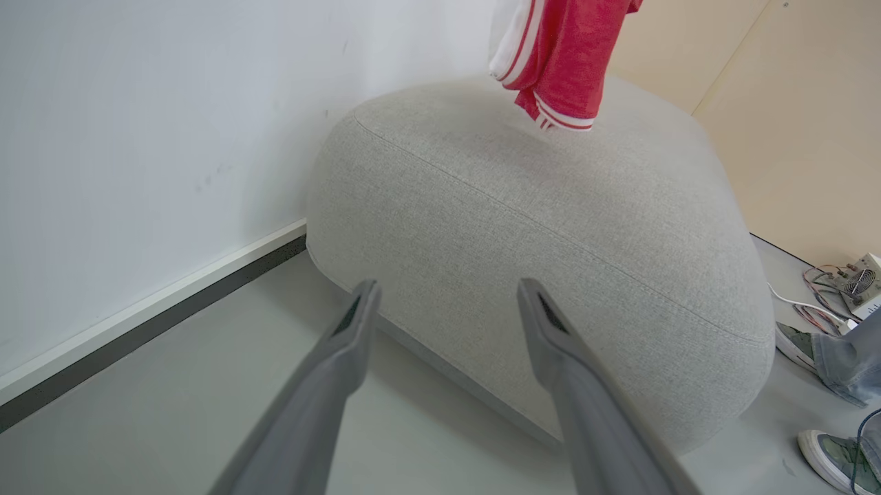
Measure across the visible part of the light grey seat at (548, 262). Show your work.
Actual size ~ 55.7 cm
Edges: (310, 256), (763, 268)
Size in pixels = sqrt((763 - 310)**2 + (268 - 256)**2) = 453 px
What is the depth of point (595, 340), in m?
0.318
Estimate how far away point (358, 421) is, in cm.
45.6
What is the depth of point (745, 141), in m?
1.112
